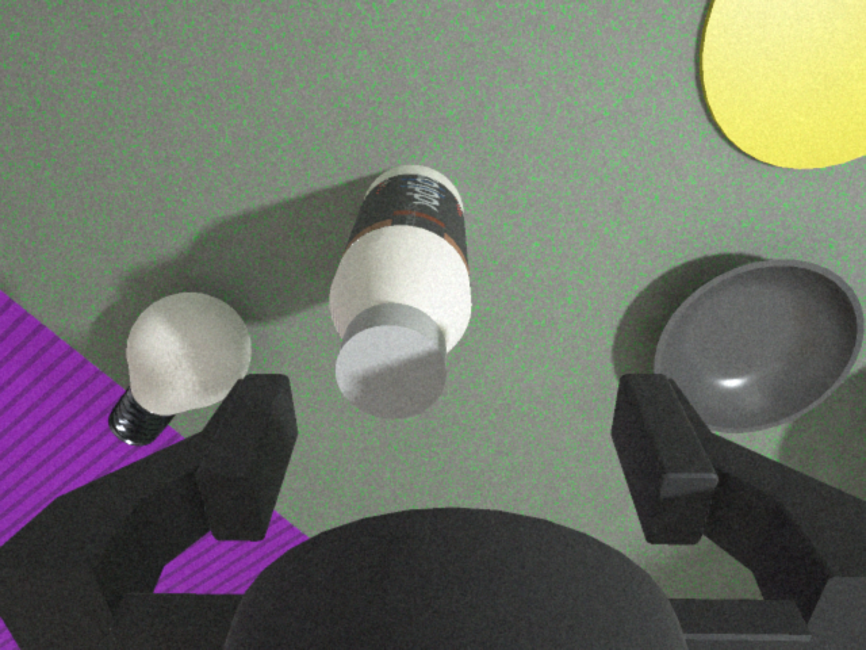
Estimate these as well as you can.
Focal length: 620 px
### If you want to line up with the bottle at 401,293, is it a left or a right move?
I'd say left.

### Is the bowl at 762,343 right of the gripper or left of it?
Right, no doubt.

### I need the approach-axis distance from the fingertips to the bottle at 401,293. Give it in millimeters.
Roughly 51 millimeters.

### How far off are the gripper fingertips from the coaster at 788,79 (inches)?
Looks like 8.4 inches.

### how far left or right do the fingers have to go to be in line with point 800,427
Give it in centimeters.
My estimate is 19.0 centimeters right.

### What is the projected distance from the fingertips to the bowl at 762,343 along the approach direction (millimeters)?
158 millimeters ahead.

